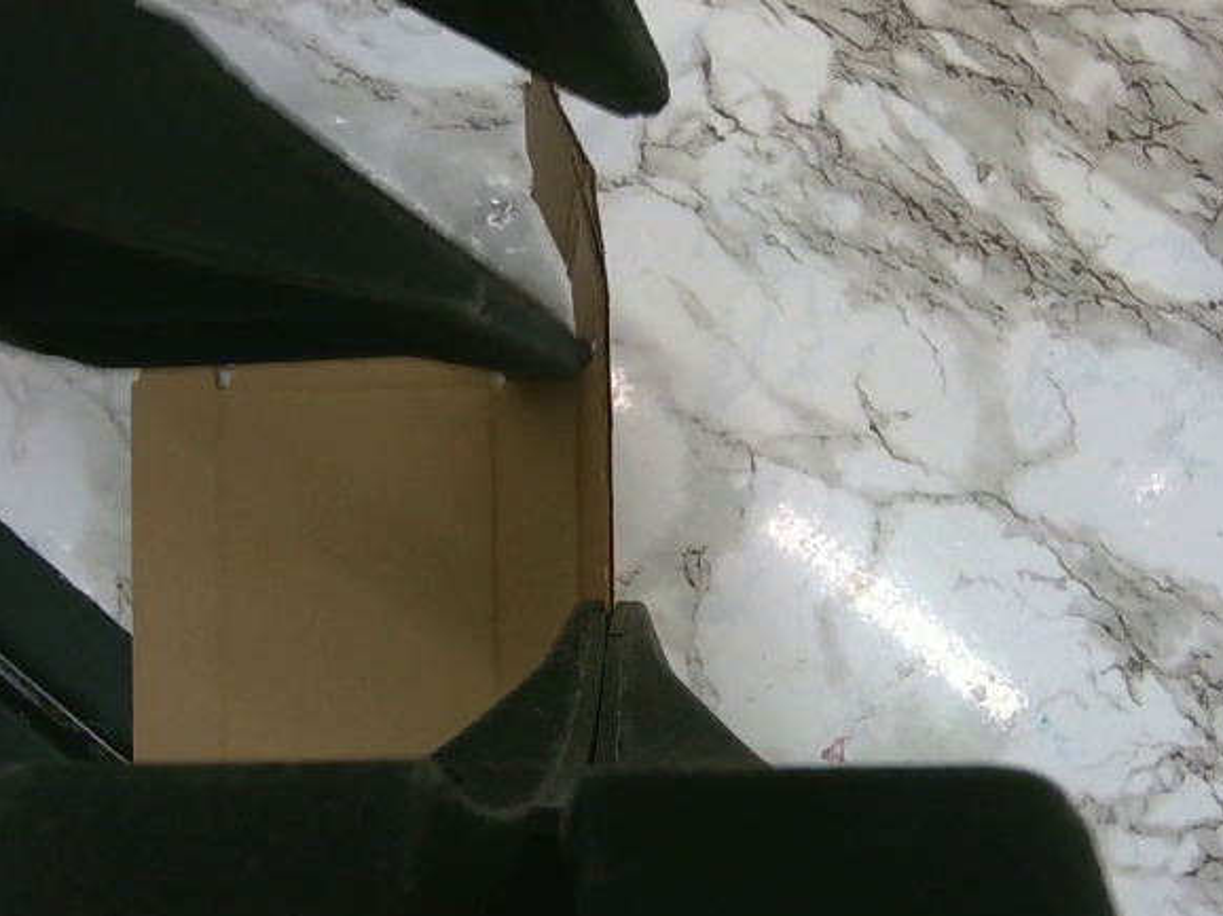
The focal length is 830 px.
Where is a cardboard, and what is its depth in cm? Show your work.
Position in the image: (371, 540)
Endpoints: (134, 420), (608, 420)
Span in pixels = 608 - 134 = 474 px
True span ≈ 13.5 cm
Depth = focal length × true span / span in pixels = 830 × 13.5 / 474 = 23.6 cm
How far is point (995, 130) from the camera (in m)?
0.255
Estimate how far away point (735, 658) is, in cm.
24.7
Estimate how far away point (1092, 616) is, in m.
0.251
